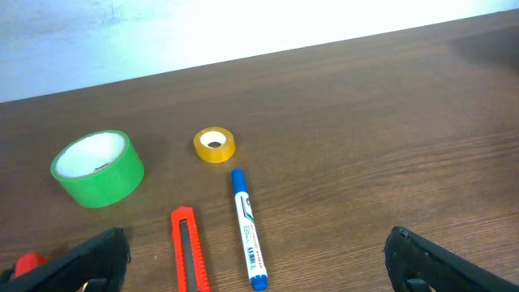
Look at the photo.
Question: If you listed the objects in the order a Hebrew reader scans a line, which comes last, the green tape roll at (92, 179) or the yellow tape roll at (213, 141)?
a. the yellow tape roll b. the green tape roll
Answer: b

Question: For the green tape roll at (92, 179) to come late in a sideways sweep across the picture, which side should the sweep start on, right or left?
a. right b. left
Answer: a

